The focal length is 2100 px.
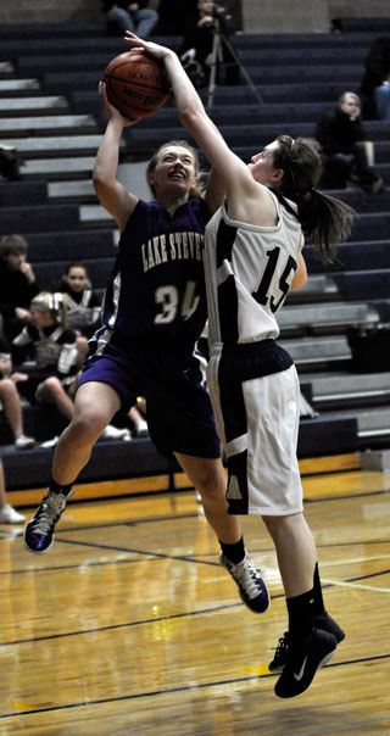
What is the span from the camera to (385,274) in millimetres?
16647

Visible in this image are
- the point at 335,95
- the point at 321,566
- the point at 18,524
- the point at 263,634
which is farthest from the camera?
the point at 335,95

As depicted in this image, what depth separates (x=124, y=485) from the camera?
12.9m

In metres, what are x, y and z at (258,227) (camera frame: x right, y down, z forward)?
(0.17, -0.37, 5.54)

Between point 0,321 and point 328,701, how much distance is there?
7.65m

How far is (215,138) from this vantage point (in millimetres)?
5556

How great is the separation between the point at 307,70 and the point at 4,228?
5.74 meters

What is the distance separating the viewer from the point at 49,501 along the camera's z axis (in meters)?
6.61

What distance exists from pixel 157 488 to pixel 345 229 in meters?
7.21

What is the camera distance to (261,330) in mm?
5582

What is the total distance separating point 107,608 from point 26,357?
5.79 meters

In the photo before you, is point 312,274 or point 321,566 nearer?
point 321,566

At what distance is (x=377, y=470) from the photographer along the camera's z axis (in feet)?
45.0

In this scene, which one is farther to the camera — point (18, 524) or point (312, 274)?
point (312, 274)

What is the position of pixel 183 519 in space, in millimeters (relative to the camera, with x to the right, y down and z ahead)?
(-63, 826, 11412)

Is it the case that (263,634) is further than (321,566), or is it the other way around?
(321,566)

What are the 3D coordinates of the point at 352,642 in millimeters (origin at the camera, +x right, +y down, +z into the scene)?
(500, 871, 6647)

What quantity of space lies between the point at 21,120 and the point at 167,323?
12293 millimetres

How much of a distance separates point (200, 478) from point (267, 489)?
44.8 inches

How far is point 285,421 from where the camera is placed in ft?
18.2

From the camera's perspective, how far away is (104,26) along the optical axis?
2094cm

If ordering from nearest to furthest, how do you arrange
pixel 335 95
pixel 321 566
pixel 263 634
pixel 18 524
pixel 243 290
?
1. pixel 243 290
2. pixel 263 634
3. pixel 321 566
4. pixel 18 524
5. pixel 335 95

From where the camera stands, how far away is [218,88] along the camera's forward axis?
63.2 ft
